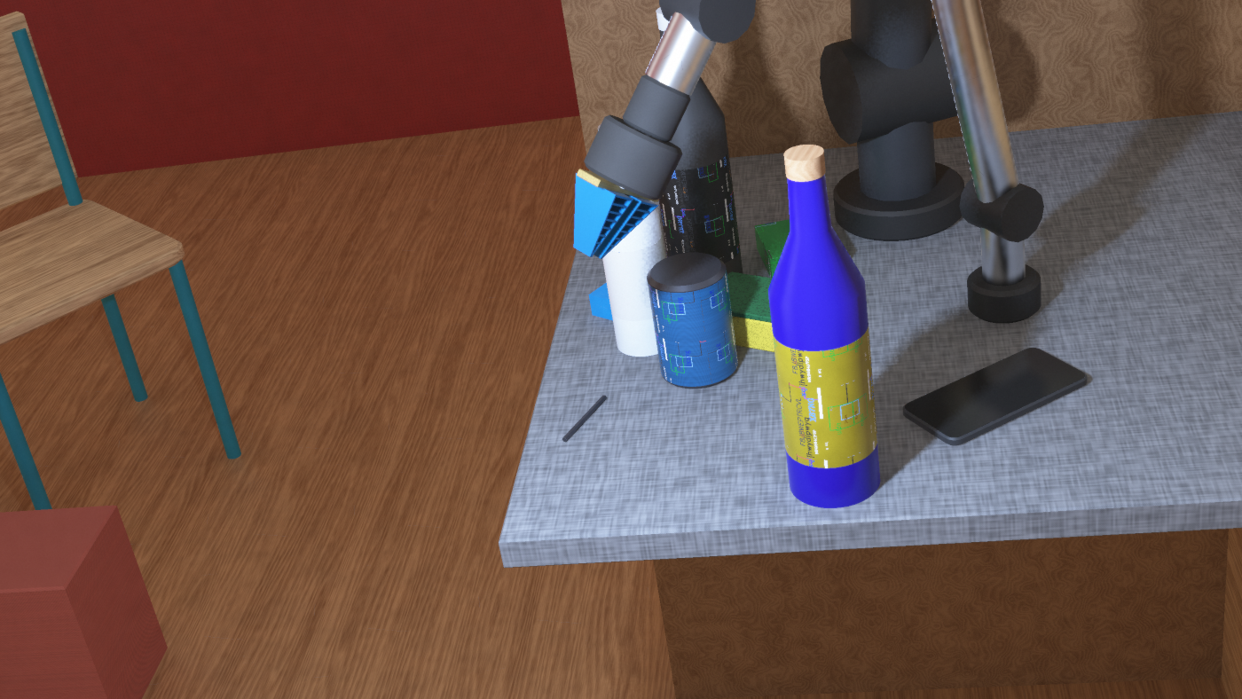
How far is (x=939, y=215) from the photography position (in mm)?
1737

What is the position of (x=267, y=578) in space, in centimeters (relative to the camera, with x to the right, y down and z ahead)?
(-61.6, 39.9, 286.7)

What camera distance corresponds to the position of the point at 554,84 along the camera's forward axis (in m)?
4.520

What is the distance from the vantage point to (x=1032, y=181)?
1827 mm

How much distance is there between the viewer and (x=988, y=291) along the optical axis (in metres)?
1.557

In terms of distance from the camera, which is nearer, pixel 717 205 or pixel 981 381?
pixel 981 381

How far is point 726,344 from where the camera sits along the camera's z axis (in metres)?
1.532

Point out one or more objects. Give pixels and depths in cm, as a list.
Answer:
- can [693,319]: 150.4 cm
- phone [994,396]: 144.7 cm

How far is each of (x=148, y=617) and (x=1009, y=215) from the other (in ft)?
5.603

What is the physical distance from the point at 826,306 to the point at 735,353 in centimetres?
30.2

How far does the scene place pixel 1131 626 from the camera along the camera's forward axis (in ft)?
7.550

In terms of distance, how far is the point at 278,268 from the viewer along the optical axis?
13.040 feet

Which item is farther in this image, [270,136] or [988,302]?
[270,136]

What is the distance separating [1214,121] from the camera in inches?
74.58

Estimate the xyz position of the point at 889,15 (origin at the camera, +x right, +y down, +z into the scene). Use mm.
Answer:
(267, -333, 1639)

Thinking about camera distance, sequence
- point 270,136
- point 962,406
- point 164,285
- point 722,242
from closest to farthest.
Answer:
point 962,406
point 722,242
point 164,285
point 270,136

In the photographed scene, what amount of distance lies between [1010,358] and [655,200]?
402mm

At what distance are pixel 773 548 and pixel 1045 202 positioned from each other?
2.058ft
